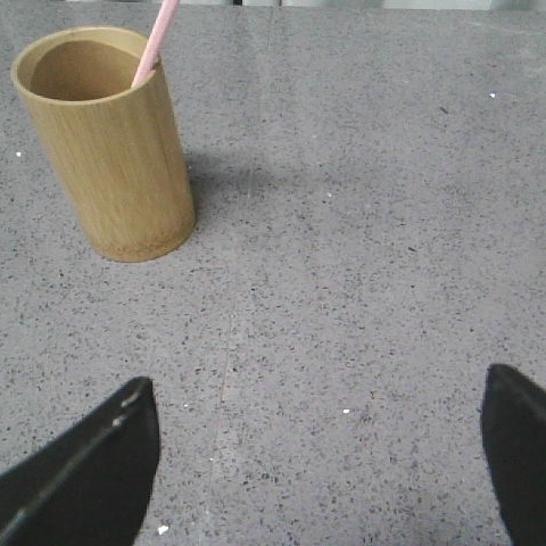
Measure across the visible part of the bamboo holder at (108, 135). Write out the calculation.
Real size ≈ 7.6 cm
Opposite edges: (53, 168), (172, 113)
Apparent size = √((172 - 53)² + (168 - 113)²) = 131 px
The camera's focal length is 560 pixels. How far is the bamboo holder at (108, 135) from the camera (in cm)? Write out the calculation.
Distance from the camera = focal length · real size / apparent size = 560 · 7.6 / 131 = 32.5 cm
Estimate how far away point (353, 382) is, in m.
0.33
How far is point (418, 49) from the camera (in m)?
0.57
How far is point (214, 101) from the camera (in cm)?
51.1
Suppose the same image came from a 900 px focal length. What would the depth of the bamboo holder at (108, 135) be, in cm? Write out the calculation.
Distance from the camera = focal length · real size / apparent size = 900 · 7.6 / 131 = 52.2 cm
